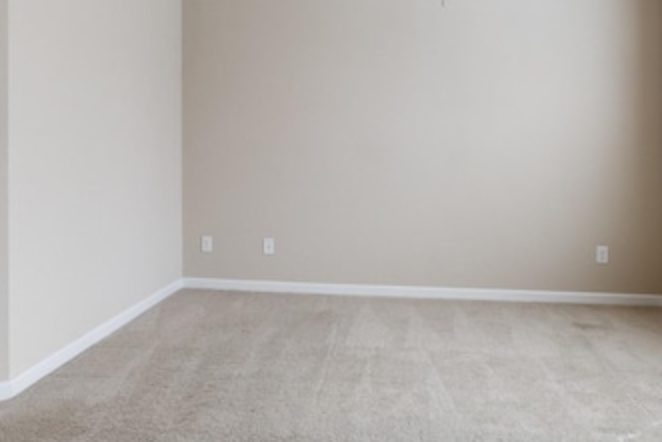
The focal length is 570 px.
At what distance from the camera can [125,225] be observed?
11.4 feet

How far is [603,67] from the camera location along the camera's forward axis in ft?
12.9

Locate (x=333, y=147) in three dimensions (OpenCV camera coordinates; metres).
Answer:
(0.01, -0.56, 4.20)

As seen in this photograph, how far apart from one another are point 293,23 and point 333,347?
234 cm

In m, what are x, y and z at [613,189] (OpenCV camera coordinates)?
(1.97, -0.24, 4.06)

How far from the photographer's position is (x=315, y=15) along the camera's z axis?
4.07m

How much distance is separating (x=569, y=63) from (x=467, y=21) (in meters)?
0.76

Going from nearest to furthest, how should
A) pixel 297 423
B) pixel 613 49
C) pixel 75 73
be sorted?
pixel 297 423
pixel 75 73
pixel 613 49

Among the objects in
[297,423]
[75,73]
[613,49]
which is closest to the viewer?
[297,423]

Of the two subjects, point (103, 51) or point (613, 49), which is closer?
point (103, 51)

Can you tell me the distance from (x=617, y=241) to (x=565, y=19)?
160cm

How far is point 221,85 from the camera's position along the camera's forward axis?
422cm

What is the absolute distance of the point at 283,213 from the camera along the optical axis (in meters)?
4.30

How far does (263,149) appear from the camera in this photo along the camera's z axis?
13.9 feet

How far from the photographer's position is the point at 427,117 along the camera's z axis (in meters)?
4.10

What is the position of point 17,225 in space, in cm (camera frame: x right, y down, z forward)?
(-137, 1, 244)

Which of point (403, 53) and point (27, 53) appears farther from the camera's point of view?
point (403, 53)

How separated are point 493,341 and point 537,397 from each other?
73 centimetres

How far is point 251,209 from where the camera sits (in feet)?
14.2

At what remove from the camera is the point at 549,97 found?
13.1 feet

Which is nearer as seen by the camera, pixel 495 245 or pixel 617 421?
pixel 617 421

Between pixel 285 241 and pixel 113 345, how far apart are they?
1.52 m

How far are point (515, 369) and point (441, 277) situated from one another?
4.37 ft
